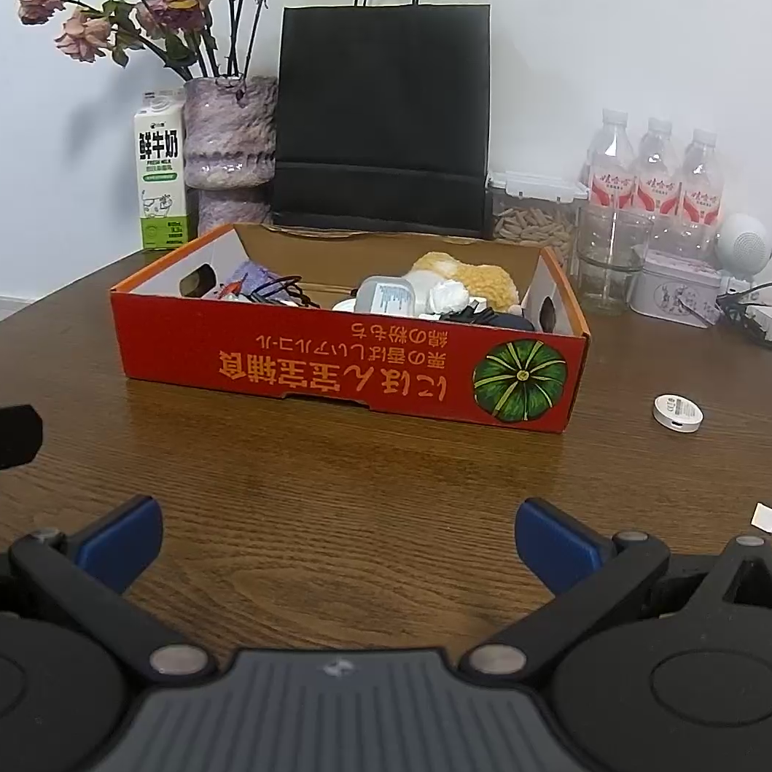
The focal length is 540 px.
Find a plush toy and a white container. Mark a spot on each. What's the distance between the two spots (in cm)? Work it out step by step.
Plush toy: pixel (487, 282), depth ≈ 47.0 cm
White container: pixel (673, 289), depth ≈ 52.7 cm
Difference in the image plane ≈ 24.7 cm
Depth difference = 52.7 - 47.0 = 5.7 cm
Straight-line distance = sqrt(difference in the image plane^2 + depth difference^2) = sqrt(24.7^2 + 5.7^2) = 25.3 cm
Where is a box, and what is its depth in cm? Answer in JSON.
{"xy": [386, 364], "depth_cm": 34.3}
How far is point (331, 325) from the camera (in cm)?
33.9
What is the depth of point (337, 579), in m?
0.24
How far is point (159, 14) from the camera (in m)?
0.49
